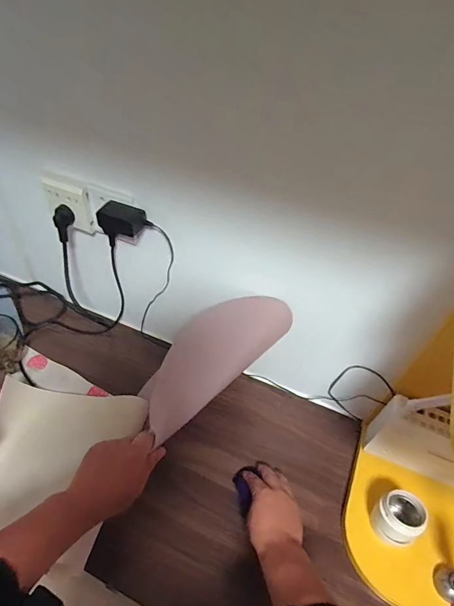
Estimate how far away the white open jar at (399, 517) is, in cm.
58.4
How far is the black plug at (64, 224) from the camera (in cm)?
67.0
